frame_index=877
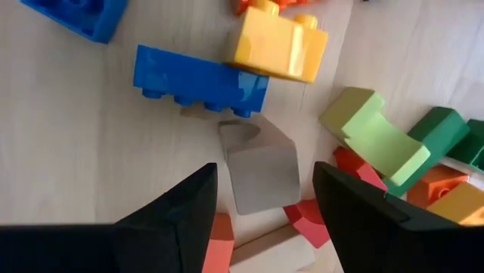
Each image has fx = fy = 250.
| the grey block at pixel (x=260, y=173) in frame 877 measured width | 3.0 centimetres |
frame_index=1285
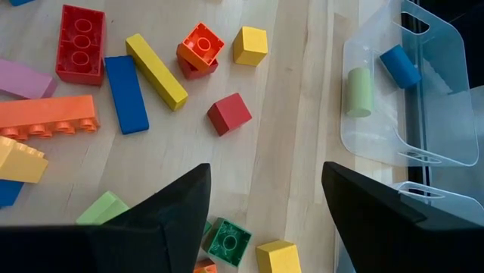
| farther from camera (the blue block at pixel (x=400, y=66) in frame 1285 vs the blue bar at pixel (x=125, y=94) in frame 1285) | the blue block |
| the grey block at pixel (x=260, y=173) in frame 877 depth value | 10.6 centimetres |
